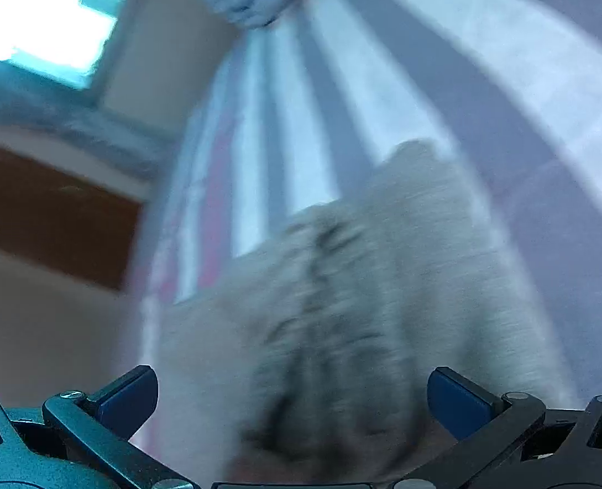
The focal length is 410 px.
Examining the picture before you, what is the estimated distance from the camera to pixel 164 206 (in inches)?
42.24

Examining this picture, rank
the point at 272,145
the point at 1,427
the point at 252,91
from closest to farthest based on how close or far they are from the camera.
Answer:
the point at 1,427 → the point at 272,145 → the point at 252,91

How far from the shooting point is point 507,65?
8.05 inches

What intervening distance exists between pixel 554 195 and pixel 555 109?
0.048 m

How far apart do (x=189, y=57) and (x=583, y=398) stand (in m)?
1.801

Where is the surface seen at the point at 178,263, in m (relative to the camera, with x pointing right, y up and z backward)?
(-0.211, -0.031, -0.693)

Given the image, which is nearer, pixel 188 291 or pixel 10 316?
pixel 188 291

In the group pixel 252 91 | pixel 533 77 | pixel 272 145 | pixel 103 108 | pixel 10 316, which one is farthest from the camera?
pixel 10 316

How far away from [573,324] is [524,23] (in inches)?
7.15

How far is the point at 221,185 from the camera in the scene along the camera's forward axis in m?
0.620

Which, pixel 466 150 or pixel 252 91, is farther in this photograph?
pixel 252 91

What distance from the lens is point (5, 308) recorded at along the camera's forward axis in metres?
2.069

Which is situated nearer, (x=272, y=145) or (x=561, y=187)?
(x=561, y=187)

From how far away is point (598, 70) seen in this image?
0.149 meters

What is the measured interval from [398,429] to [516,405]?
0.272 feet

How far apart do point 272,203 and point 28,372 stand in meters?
2.331

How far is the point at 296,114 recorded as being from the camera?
1.515ft

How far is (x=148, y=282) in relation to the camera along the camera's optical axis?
893 mm

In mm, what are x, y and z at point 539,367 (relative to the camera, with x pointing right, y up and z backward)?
(95, -47, -138)

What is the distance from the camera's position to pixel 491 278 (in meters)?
0.172

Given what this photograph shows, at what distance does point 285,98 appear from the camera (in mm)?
512

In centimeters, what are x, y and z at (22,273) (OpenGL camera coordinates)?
(-182.0, -15.7, -226.0)

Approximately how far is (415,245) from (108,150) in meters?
1.845
